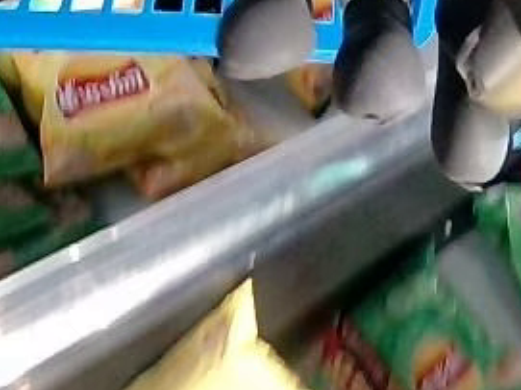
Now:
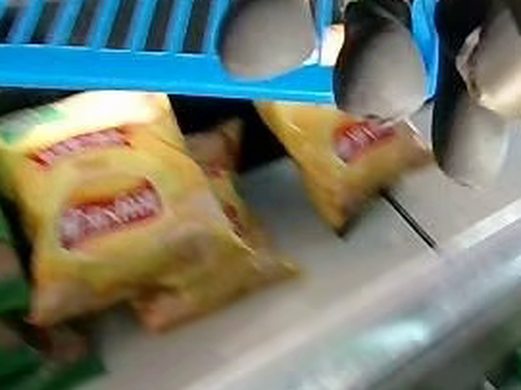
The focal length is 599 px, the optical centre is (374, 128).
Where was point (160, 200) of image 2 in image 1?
[147, 78]
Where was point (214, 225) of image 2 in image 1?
[199, 100]
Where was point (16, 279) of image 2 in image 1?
[24, 146]
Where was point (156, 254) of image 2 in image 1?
[149, 124]
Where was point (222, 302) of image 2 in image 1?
[208, 175]
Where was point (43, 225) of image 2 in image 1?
[44, 98]
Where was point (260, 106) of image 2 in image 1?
hidden
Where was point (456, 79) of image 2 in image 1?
on the gripper
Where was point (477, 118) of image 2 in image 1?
on the gripper
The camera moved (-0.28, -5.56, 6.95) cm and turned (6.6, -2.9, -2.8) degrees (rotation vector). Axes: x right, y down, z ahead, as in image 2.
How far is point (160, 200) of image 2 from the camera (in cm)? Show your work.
Same point in image 1: (147, 78)
Lens distortion: small
Without the rotation = (147, 78) rotated by (-6.6, 2.9, 2.8) degrees = (183, 137)
Disparity in y = 137 - 200 = -63 px
Pixels from centre = 137 - 128 = 9 px
Depth = (focal length * move down - pixels from centre * move ahead) / disparity = (599 * (-5.56) - 9 * 6.95) / (-63) = (-3330.44 - 62.55) / (-63) = -3392.99 / (-63) = 53.9 cm
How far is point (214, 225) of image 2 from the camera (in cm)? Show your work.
Same point in image 1: (199, 100)
Lens distortion: small
Without the rotation = (199, 100) rotated by (-6.6, 2.9, 2.8) degrees = (231, 161)
Disparity in y = 161 - 225 = -64 px
Pixels from centre = 161 - 128 = 33 px
Depth = (focal length * move down - pixels from centre * move ahead) / disparity = (599 * (-5.56) - 33 * 6.95) / (-64) = (-3330.44 - 229.35) / (-64) = -3559.79 / (-64) = 55.6 cm
